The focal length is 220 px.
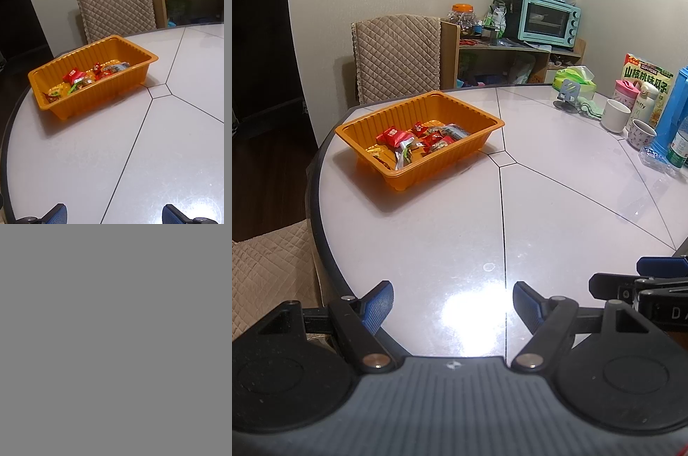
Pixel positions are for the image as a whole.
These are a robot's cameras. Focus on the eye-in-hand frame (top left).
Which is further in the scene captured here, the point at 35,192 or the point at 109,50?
the point at 109,50

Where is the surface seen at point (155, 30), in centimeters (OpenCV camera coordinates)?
(15.7, -30.8, 78.0)

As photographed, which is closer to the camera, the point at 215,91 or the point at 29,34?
the point at 215,91

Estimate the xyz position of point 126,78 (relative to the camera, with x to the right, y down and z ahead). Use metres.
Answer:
(0.032, -0.075, 0.489)

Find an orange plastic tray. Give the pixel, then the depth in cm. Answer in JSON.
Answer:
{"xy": [85, 104], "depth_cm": 48.6}

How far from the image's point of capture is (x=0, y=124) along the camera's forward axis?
189.3 cm

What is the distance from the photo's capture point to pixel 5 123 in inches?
73.87

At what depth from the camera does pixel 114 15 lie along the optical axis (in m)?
1.265

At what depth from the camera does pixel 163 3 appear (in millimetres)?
1088

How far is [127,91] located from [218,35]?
0.431 meters

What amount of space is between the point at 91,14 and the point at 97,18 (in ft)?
0.164

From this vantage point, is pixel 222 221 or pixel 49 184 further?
pixel 49 184

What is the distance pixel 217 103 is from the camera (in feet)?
1.419

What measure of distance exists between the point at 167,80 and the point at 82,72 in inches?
8.65

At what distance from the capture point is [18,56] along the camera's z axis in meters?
3.106

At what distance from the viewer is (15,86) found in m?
2.387

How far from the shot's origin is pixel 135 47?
1.779 feet

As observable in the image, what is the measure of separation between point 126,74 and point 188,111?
153 mm
